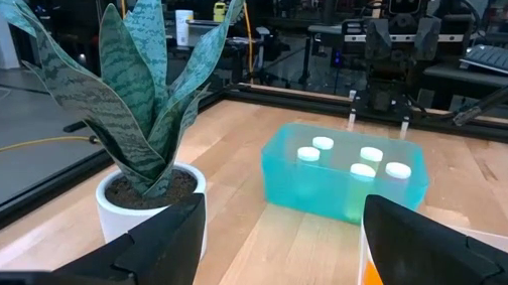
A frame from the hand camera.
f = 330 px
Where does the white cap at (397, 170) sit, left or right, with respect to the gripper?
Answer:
Right, as far as I can tell.
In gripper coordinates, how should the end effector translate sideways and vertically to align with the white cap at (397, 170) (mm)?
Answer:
To line the gripper up with the white cap at (397, 170) in its own frame, it should move 156 millimetres right and 93 millimetres down.
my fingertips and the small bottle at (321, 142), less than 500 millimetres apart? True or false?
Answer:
true
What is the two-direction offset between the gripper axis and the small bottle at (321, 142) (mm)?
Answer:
To line the gripper up with the small bottle at (321, 142) in its own frame, it should move 76 millimetres right and 78 millimetres down.
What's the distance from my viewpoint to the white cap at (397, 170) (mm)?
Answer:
The camera is 385 millimetres from the white cap at (397, 170).
